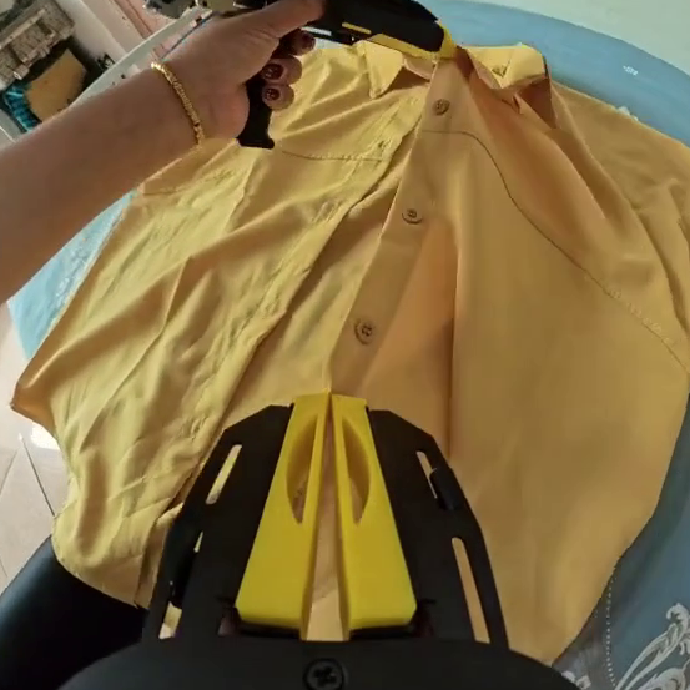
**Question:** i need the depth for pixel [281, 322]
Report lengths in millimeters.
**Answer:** 287 millimetres

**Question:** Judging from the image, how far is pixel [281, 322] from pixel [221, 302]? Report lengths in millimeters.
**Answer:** 64 millimetres

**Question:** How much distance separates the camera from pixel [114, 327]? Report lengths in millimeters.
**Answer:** 321 millimetres

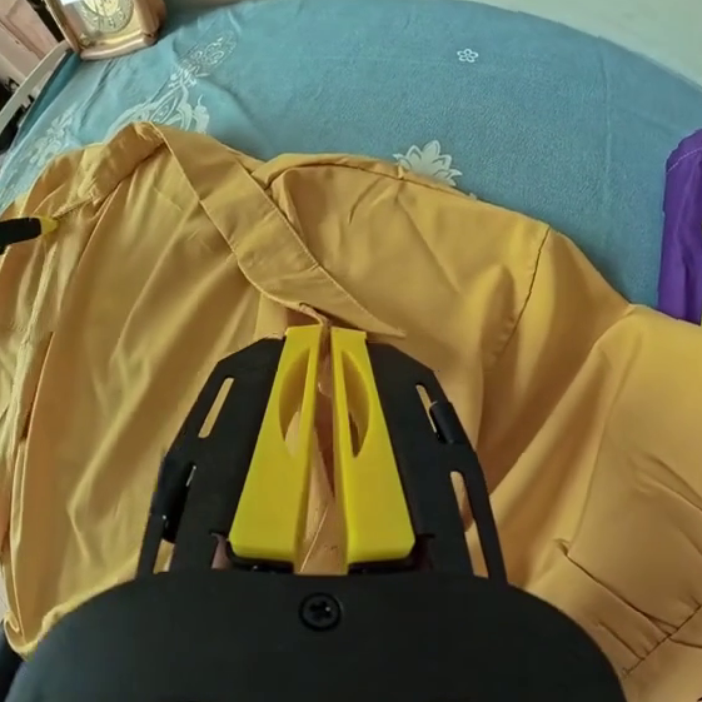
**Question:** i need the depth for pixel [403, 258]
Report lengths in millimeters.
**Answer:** 243 millimetres

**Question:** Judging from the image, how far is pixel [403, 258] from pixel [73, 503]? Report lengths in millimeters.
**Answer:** 397 millimetres

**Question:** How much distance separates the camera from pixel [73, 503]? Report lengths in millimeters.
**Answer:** 273 millimetres

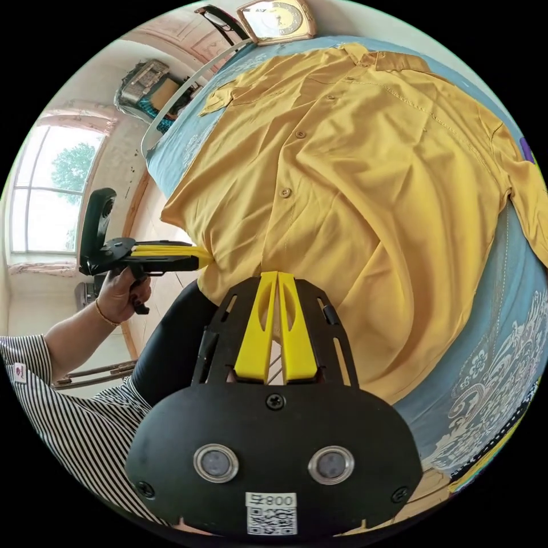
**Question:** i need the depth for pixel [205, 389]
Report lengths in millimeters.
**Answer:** 46 millimetres

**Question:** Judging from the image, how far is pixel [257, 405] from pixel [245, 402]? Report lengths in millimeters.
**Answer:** 4 millimetres

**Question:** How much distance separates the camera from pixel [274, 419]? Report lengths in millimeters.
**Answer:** 39 millimetres

